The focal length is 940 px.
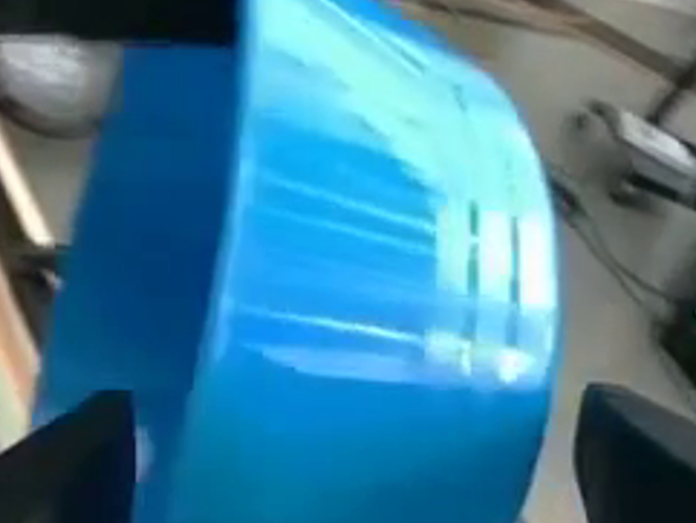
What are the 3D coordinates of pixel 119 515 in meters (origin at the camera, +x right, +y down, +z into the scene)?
(-0.023, 0.026, 0.093)

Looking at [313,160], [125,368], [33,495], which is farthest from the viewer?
[125,368]

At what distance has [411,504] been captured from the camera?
0.102 m

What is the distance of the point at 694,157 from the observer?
3.385 meters

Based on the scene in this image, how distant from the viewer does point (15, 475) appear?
3.05 inches

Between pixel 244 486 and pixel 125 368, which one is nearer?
pixel 244 486

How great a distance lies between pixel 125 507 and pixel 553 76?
12.819 feet

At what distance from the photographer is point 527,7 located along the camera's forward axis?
4374mm

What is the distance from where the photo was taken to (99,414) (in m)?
0.094

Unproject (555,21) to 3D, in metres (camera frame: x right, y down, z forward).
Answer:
(0.946, -1.102, 4.398)

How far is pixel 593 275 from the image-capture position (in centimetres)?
286.4

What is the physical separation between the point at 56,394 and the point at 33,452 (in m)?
0.102

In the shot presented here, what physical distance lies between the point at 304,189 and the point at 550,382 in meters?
0.039

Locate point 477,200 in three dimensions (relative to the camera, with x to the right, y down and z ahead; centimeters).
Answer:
(1.5, -0.7, 11.5)

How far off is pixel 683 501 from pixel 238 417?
0.041m

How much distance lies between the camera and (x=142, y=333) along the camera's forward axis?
181 mm

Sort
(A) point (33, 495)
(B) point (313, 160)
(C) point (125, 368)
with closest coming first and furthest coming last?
1. (A) point (33, 495)
2. (B) point (313, 160)
3. (C) point (125, 368)

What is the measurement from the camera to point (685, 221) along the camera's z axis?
3.411 m

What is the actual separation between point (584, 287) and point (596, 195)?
1.740ft

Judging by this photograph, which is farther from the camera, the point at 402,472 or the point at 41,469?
the point at 402,472

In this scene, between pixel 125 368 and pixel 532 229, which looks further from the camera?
pixel 125 368

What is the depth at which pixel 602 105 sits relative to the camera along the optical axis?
349.1cm
